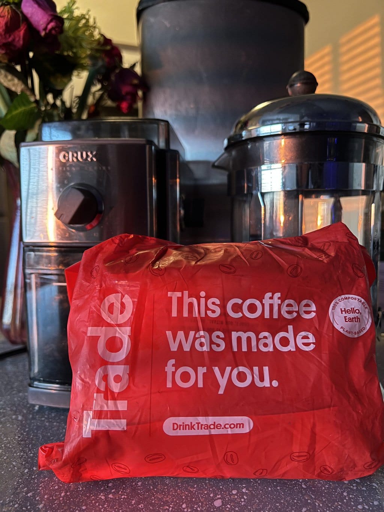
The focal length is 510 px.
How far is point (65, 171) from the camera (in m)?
0.419
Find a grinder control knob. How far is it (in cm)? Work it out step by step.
Location: (79, 207)
Edges: (57, 203), (102, 211)
Size in the image = sqrt((102 - 57)^2 + (211 - 203)^2) = 46 px
Real size: about 3.6 cm
Distance = focal length * real size / size in the image = 510 * 3.6 / 46 = 39.9 cm
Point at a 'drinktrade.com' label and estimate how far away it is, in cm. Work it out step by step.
Location: (207, 425)
Edges: (162, 426), (253, 423)
Size in the image = sqrt((253 - 162)^2 + (426 - 423)^2) = 91 px
Real size: about 5.9 cm
Distance = focal length * real size / size in the image = 510 * 5.9 / 91 = 33.1 cm
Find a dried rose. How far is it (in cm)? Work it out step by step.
Location: (125, 88)
Edges: (122, 111), (129, 69)
Size in the image = sqrt((129 - 122)^2 + (111 - 69)^2) = 43 px
Real size: about 5.6 cm
Distance = focal length * real size / size in the image = 510 * 5.6 / 43 = 66.4 cm
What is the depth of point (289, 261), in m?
0.362
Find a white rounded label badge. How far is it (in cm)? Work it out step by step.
Location: (350, 315)
Edges: (335, 298), (366, 332)
Size in the image = sqrt((366 - 335)^2 + (332 - 298)^2) = 46 px
Real size: about 3.1 cm
Distance = focal length * real size / size in the image = 510 * 3.1 / 46 = 34.4 cm
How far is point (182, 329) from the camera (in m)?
0.348
